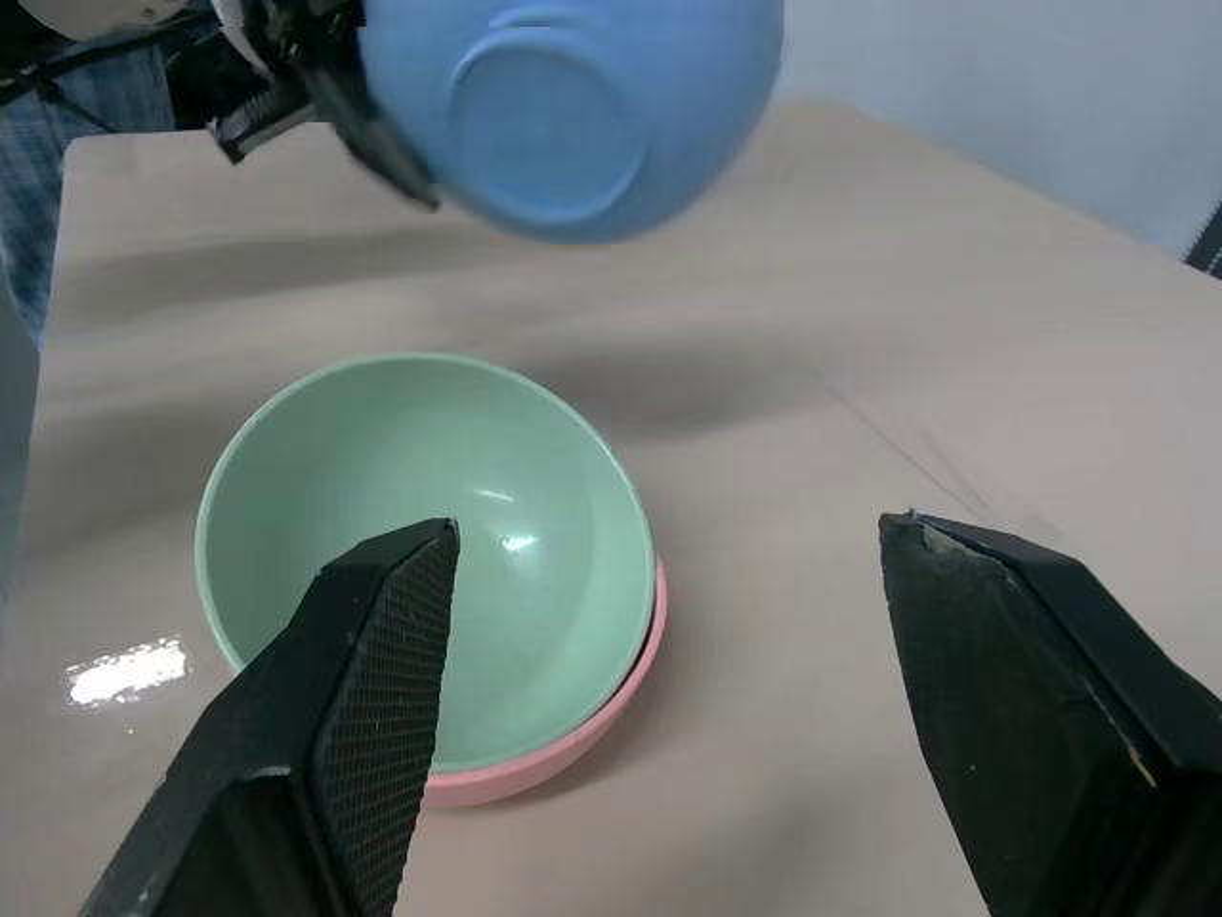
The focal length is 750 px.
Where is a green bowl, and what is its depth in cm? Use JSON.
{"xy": [371, 447], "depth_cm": 25.3}
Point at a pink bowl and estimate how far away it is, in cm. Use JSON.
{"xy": [472, 788], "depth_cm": 18.9}
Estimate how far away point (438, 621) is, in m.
0.094
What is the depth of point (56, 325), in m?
0.411
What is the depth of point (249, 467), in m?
0.220
